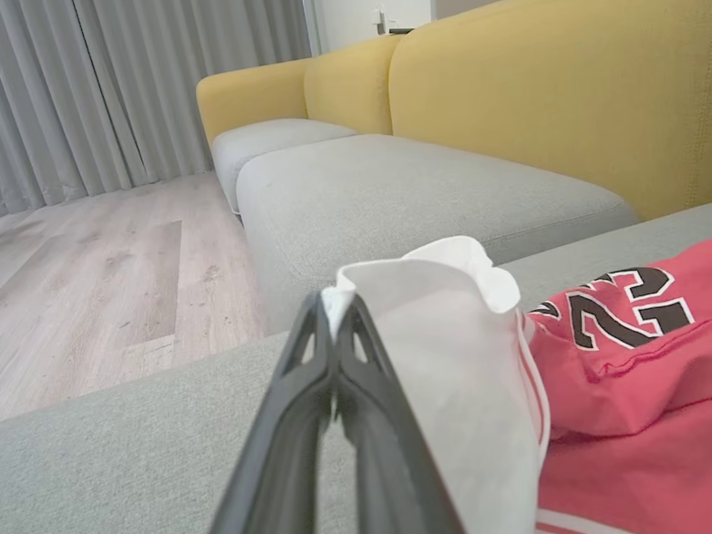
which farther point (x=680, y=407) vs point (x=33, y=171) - point (x=33, y=171)
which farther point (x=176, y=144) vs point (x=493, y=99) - point (x=176, y=144)
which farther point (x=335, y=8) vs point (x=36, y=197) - point (x=36, y=197)
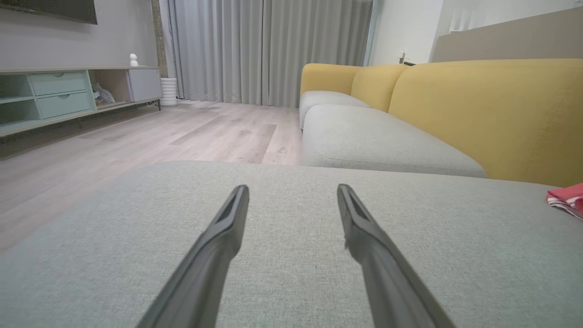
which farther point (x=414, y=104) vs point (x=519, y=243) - point (x=414, y=104)
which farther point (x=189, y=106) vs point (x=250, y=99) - point (x=250, y=99)
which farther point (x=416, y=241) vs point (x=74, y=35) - point (x=74, y=35)
